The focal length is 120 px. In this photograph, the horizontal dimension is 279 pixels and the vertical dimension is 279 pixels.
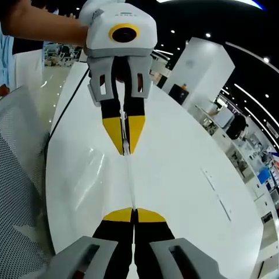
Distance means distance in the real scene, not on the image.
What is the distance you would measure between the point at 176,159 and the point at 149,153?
0.410 ft

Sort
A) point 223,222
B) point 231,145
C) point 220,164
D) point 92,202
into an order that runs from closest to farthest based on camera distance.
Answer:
point 92,202, point 223,222, point 220,164, point 231,145

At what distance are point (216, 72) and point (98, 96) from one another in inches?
123.96

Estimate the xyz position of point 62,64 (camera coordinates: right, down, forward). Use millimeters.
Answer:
(-2749, -2844, 3230)

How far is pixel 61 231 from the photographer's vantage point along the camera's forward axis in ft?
0.46

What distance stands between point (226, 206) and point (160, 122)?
1.811 ft

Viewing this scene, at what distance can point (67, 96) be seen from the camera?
0.47 m

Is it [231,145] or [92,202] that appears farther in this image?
[231,145]

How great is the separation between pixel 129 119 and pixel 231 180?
0.80 meters

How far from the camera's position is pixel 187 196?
346 mm

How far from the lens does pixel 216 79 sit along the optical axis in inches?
90.73

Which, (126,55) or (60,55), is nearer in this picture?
(126,55)

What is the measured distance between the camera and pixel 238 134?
2138 millimetres

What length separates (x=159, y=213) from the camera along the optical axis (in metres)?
0.26

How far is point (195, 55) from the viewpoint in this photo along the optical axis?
2.32 metres

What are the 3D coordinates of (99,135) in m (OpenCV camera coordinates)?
(-0.126, -0.013, 0.377)

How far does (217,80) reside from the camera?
2.31m

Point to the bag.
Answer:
[129, 173]
